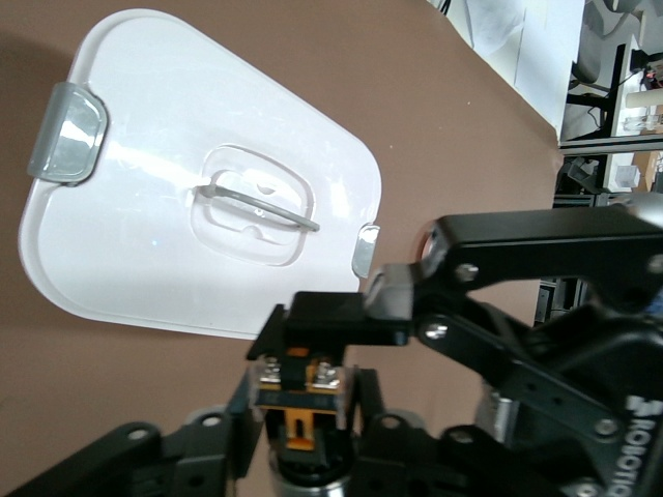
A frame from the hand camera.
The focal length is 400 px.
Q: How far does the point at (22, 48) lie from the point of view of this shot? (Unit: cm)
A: It's 35.9 cm away.
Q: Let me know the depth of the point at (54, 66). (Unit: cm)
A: It's roughly 37.5 cm from the lens.
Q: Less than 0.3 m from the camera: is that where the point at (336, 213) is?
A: No
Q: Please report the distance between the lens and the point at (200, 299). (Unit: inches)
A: About 13.3 in.
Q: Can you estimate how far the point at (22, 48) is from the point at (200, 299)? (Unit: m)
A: 0.280 m
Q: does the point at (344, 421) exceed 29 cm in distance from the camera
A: No
